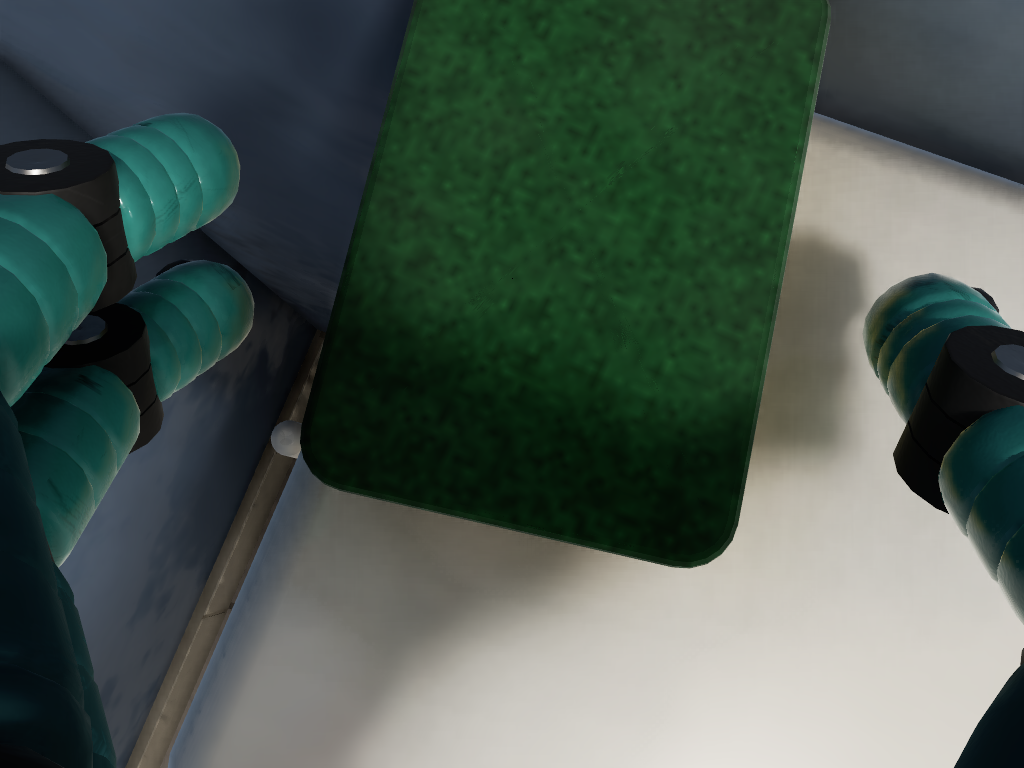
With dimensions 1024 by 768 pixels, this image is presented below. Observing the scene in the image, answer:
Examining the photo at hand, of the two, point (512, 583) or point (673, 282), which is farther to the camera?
point (512, 583)

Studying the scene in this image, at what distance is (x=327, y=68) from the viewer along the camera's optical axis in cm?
24.6

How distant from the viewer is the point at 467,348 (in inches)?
4.88

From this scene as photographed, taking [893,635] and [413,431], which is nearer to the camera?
[413,431]

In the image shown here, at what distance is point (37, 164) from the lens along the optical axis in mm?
97

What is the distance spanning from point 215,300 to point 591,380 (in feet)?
0.187

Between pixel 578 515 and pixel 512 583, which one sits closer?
pixel 578 515

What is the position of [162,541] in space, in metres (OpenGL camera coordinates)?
(-0.297, -0.134, -0.720)

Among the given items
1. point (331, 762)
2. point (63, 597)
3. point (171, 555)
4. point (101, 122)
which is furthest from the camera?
point (171, 555)

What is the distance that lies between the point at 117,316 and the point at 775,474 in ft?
0.361

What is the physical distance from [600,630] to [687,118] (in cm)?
8.6

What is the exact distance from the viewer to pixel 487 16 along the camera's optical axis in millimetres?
132

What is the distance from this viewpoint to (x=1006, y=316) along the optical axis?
0.155 m

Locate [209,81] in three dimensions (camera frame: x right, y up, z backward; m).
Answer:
(-0.105, 0.105, -0.295)

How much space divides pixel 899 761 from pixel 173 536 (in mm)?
699

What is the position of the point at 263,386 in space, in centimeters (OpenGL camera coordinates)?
(-23.8, -0.2, -81.1)

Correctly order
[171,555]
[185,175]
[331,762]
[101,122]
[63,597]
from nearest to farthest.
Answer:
[63,597] → [185,175] → [331,762] → [101,122] → [171,555]

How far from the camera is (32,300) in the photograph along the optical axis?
8.4 cm

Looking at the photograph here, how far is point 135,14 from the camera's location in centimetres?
26.2

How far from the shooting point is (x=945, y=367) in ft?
0.336

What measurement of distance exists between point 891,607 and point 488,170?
0.101 metres

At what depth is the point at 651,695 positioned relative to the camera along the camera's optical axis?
0.480 ft
